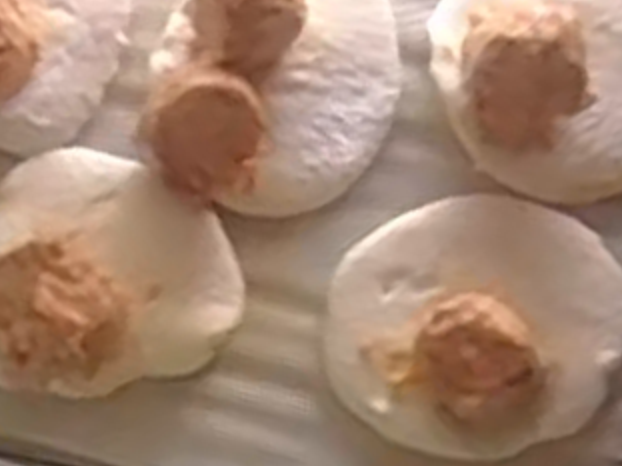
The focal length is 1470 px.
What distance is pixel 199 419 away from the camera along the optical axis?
0.49 m

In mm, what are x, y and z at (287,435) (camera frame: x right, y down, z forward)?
(-8, 68, 494)

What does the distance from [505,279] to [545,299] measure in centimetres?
1.5

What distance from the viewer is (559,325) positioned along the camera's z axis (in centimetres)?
50.0

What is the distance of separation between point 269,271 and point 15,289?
0.09m

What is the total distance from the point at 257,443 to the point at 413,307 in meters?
0.07

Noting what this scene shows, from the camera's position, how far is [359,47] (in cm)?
52.7

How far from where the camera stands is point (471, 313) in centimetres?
47.2

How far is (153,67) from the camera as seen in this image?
0.52 meters

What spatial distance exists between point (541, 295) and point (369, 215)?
0.06 m

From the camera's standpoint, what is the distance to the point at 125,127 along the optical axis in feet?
1.70

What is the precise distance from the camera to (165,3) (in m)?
0.54

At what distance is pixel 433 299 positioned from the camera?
503 millimetres

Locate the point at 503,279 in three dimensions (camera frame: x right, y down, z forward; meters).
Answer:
(0.065, 0.016, 0.508)

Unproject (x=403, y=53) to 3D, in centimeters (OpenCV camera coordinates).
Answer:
(3.3, -6.5, 53.4)

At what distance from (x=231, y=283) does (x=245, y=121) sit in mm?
55

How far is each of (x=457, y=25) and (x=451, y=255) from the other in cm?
8.3

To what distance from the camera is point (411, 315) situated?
501mm
